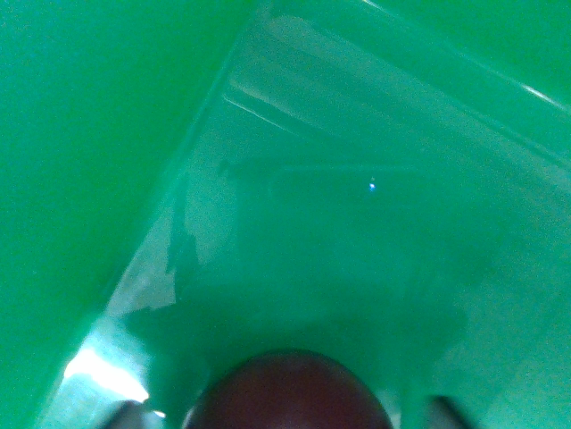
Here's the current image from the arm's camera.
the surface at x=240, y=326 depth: 15 cm
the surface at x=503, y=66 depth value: 15 cm
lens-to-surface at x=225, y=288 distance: 15 cm
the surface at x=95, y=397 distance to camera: 15 cm
